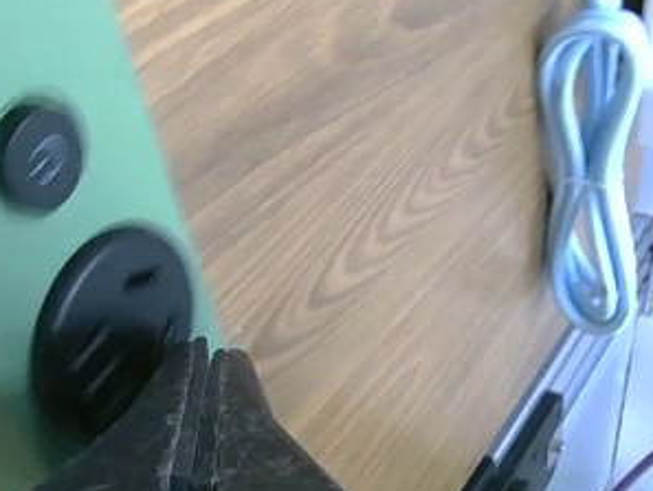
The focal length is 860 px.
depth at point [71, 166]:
0.11 m
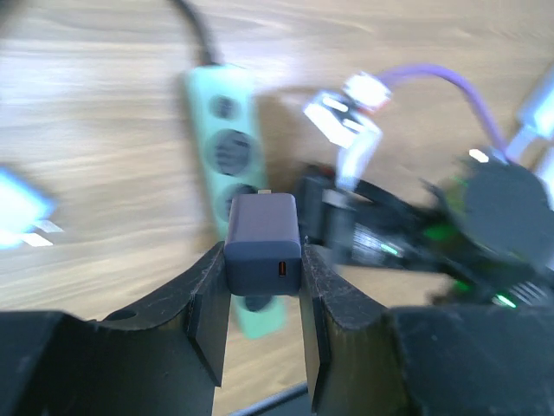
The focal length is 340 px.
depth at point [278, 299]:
0.33 m
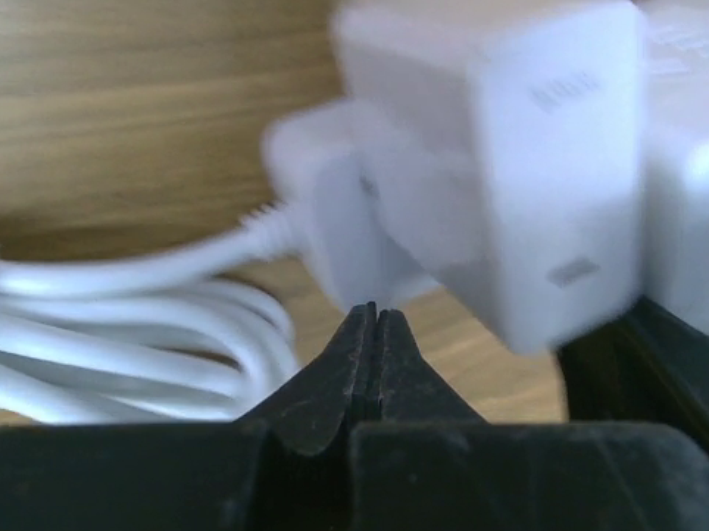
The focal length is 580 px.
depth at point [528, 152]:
0.08 m
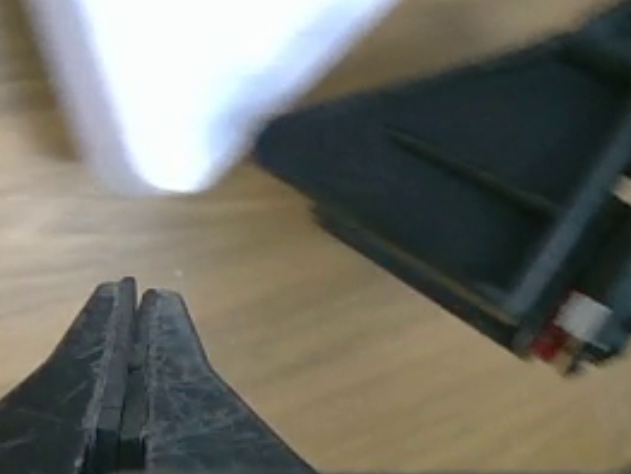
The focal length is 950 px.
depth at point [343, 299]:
0.35 m
